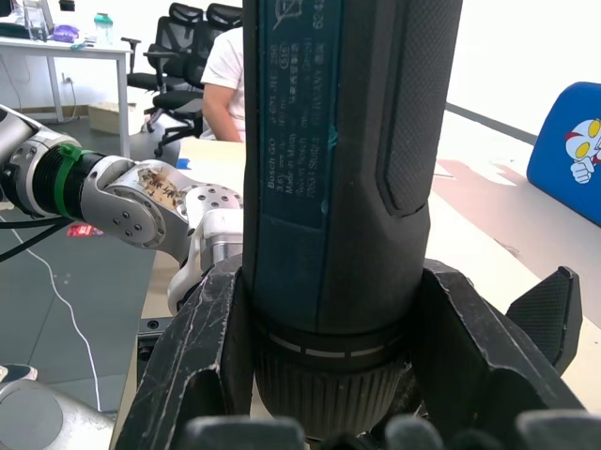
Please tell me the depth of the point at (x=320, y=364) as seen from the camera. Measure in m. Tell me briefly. Estimated at 0.073 m.
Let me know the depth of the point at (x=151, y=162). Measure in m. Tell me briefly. Maybe 0.284 m.
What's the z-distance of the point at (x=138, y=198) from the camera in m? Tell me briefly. Somewhere near 0.267 m.
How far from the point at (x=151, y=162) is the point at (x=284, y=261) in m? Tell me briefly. Straight line: 0.250 m.
